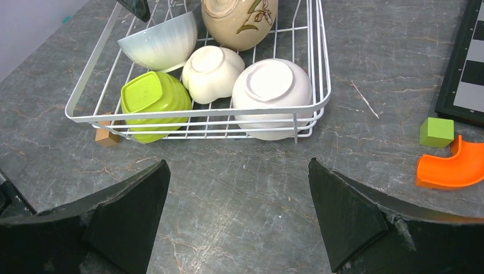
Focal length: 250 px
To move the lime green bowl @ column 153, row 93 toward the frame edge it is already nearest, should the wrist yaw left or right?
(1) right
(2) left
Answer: 1
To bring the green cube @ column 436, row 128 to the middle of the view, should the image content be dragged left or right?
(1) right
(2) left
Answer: 2
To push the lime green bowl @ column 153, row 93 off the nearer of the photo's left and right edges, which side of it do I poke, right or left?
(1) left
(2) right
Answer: 2
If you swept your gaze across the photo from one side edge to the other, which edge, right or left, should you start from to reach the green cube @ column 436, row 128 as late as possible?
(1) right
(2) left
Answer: 2
